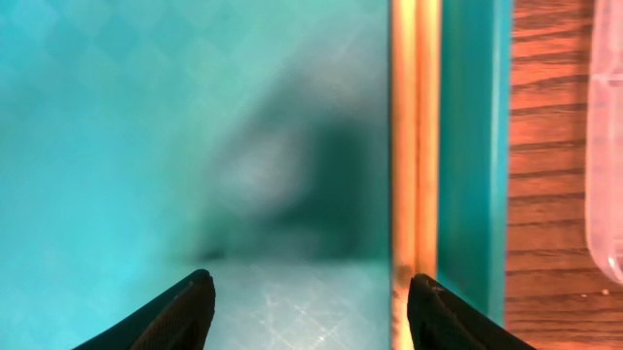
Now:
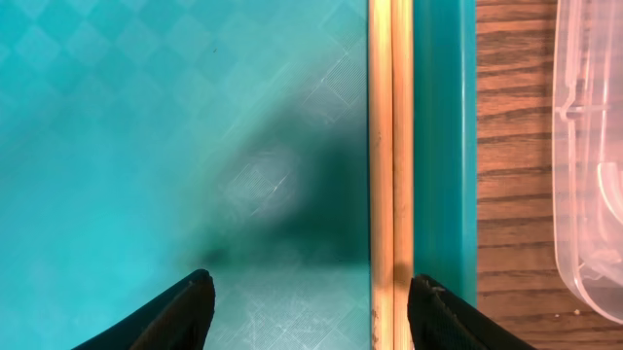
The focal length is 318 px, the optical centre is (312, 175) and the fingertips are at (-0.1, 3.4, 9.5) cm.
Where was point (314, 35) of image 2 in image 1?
out of view
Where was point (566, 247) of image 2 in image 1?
[598, 225]
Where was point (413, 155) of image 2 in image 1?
[437, 128]
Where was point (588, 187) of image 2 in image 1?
out of view
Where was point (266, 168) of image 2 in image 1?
[271, 150]
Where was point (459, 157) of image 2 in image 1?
[490, 130]
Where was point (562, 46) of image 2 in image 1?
[604, 6]
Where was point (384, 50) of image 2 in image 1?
[410, 13]
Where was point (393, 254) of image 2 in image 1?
[416, 232]
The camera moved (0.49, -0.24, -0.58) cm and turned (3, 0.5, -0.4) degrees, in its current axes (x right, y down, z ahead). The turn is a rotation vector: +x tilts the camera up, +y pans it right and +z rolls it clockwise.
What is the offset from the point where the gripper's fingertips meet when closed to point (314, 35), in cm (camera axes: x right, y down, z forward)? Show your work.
Same point in image 1: out of view, so can't triangulate
Depth by eye ≈ 10.7 cm
Right of the camera = (x - centre x) · depth / focal length = (314 - 312) · 10.7 / 318 = 0.1 cm
Down from the camera = (y - centre y) · depth / focal length = (35 - 175) · 10.7 / 318 = -4.7 cm
Offset = (right, down, depth) - fingertips = (0.1, -4.7, 10.7) - (-0.1, 3.4, 9.5) = (0.2, -8.1, 1.2) cm
Is that point where the fingertips would close? no
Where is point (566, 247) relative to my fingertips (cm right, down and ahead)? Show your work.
Same point in image 1: (598, 225)
Lens distortion: small
Corrected for the turn = (598, 225) rotated by (-3, -0.5, 0.4) degrees = (595, 244)
Shift in x = 595 - 566 = 29 px
Pixels from centre = 595 - 312 = 283 px
Depth = (focal length · move right - pixels from centre · move ahead) / shift = (318 · 0.49 - 283 · (-0.58)) / 29 = (155.82 - (-164.14)) / 29 = 319.96 / 29 = 11.0 cm
Right of the camera = (x - centre x) · depth / focal length = (566 - 312) · 11.0 / 318 = 8.8 cm
Down from the camera = (y - centre y) · depth / focal length = (247 - 175) · 11.0 / 318 = 2.5 cm
Offset = (right, down, depth) - fingertips = (8.8, 2.5, 11.0) - (-0.1, 3.4, 9.5) = (8.9, -0.9, 1.5) cm
Is that point where the fingertips would close? no
